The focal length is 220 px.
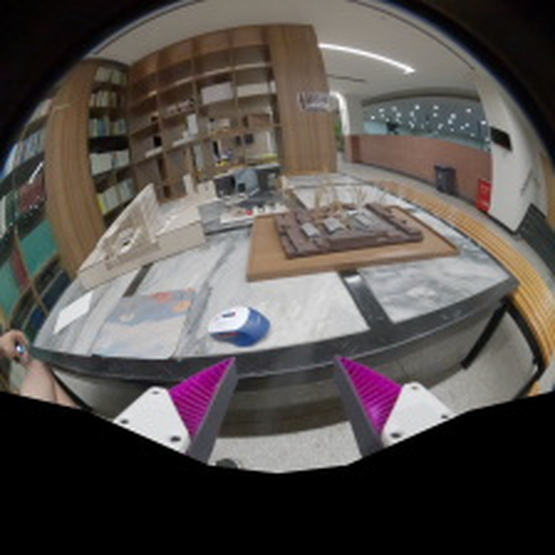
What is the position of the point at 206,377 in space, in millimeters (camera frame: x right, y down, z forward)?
(-44, 63, 120)

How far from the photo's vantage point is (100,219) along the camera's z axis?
5.411 ft

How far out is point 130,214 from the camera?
0.630 m

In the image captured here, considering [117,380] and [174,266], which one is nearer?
[117,380]

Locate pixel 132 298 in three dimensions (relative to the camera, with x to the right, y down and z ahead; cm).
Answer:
(-39.5, 5.9, 49.1)

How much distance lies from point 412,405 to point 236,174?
3.036 ft

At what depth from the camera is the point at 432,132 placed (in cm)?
348.6

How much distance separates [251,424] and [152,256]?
648 millimetres

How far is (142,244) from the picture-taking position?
625 mm

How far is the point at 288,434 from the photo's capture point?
518 millimetres

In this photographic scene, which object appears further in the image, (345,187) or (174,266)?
(345,187)

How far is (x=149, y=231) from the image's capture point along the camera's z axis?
61.3 cm

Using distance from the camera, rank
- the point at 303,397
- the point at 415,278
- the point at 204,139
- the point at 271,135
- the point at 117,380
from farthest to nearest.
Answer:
1. the point at 271,135
2. the point at 204,139
3. the point at 303,397
4. the point at 415,278
5. the point at 117,380

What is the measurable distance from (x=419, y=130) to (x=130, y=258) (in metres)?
6.787

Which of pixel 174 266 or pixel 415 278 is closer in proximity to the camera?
pixel 415 278

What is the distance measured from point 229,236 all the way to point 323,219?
32.6 cm

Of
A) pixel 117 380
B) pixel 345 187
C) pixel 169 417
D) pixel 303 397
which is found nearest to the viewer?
pixel 169 417

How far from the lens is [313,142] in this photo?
2.464m

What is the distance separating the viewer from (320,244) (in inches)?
20.69

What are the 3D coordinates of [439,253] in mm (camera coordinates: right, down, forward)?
(441, -62, 465)

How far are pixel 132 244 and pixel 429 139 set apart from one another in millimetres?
5513

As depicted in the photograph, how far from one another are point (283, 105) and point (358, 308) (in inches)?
112.93

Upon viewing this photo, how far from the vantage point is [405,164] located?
4282 mm
